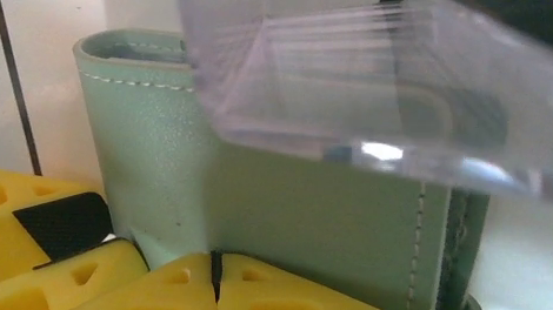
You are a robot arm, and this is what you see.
The sage-green bifold card holder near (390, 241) sideways from the fingers: how far, in mm?
Answer:
right by 24
Could you estimate how far the sage-green bifold card holder is from the camera, in mm?
Answer:
68
In the wrist camera image, does the gripper need to move up or down to point straight at the sage-green bifold card holder?
Answer:
up
